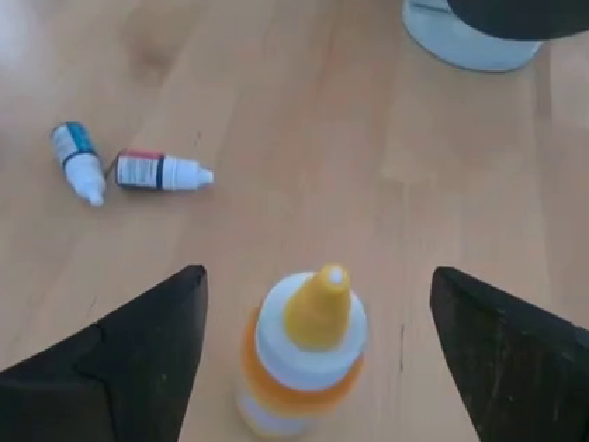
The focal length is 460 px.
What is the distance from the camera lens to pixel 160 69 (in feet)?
0.95

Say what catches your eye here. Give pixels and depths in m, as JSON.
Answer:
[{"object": "orange food coloring bottle", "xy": [305, 349], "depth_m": 0.119}]

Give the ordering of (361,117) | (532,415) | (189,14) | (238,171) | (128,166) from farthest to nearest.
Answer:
(189,14) → (361,117) → (238,171) → (128,166) → (532,415)

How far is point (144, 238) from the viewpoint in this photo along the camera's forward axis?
0.733 ft

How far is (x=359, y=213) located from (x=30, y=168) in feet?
0.58

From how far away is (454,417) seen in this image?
19.6cm

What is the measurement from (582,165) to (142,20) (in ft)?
1.01

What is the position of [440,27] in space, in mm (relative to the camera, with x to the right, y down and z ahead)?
(105, -139, 330)

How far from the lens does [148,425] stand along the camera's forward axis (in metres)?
0.07

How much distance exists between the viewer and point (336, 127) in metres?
0.28

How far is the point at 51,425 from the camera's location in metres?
0.05

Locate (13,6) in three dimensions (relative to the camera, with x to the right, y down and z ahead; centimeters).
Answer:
(-19.6, -14.9, 30.9)

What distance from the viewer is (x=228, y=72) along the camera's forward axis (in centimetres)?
29.7

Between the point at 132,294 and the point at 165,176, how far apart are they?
0.06 m

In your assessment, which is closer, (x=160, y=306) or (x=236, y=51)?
(x=160, y=306)

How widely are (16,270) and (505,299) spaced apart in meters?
0.21

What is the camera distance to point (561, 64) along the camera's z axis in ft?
1.14

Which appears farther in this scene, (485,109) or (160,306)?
(485,109)
